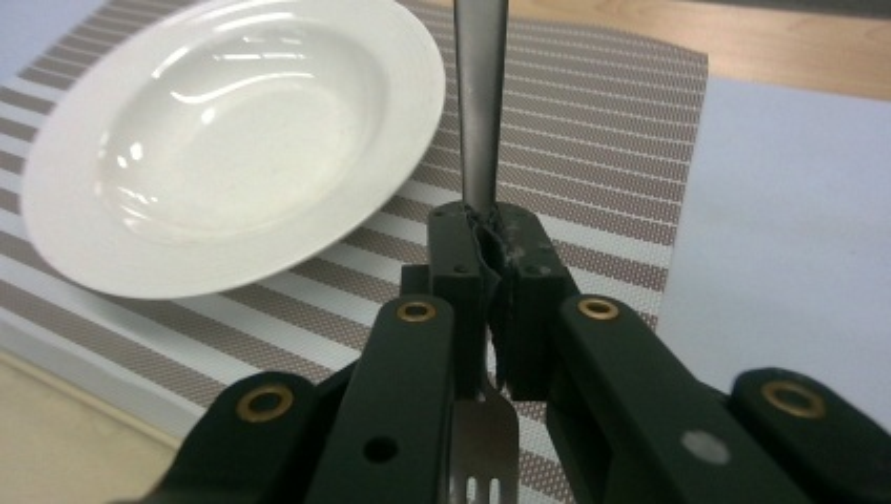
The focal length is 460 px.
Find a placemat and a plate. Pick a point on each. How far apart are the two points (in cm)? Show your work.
Placemat: pixel (604, 89), depth ≈ 25.7 cm
Plate: pixel (236, 137), depth ≈ 26.1 cm
Difference across the image ≈ 21.1 cm
Depth difference = 26.1 − 25.7 = 0.4 cm
Straight-line distance = √(difference across the image² + depth difference²) = √(21.1² + 0.4²) = 21.1 cm
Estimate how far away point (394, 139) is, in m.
0.212
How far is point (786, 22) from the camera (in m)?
0.290
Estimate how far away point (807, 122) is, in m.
0.227
